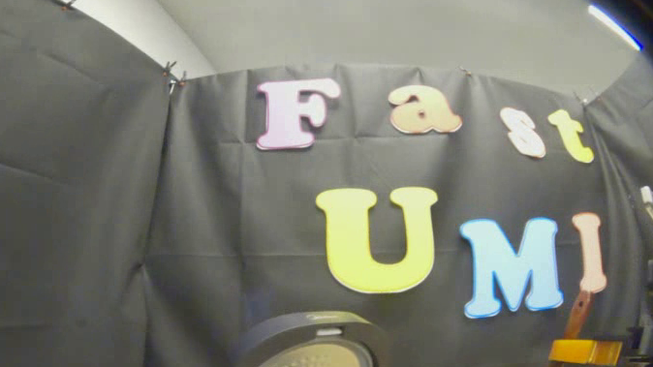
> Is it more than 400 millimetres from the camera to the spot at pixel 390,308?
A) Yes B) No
A
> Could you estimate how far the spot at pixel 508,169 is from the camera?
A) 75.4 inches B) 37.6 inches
B
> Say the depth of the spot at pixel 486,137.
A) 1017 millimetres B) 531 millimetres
A
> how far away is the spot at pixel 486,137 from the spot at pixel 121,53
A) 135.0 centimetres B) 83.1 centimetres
A
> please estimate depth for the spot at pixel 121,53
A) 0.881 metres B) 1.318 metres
A
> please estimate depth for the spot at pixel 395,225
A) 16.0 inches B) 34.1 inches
B
